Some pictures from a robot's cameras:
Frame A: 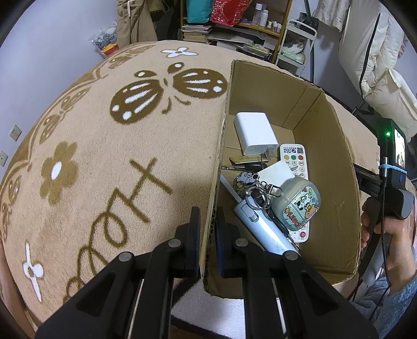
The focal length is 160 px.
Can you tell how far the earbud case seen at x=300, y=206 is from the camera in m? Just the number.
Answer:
0.149
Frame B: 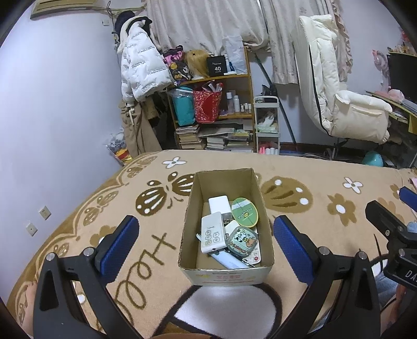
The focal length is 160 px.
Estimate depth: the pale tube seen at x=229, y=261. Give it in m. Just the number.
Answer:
0.271
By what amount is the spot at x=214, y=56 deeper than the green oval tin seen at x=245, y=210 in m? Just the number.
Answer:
0.621
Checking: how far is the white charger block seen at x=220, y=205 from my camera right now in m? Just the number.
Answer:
0.398
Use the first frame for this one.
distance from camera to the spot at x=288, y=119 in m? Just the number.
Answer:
0.242
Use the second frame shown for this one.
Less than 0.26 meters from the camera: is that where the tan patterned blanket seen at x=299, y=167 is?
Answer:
No
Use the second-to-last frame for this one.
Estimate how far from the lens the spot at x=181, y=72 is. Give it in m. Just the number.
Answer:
0.310
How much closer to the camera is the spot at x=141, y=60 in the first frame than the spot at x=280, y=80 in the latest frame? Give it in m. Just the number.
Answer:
0.679
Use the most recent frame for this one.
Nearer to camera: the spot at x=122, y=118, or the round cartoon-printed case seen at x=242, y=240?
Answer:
round cartoon-printed case seen at x=242, y=240
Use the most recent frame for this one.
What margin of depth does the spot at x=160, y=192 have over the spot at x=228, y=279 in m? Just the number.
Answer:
0.297
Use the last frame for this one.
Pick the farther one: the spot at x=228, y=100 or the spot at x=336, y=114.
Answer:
spot at x=228, y=100
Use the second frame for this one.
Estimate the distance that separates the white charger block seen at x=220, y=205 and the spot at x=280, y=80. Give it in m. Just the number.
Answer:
1.149
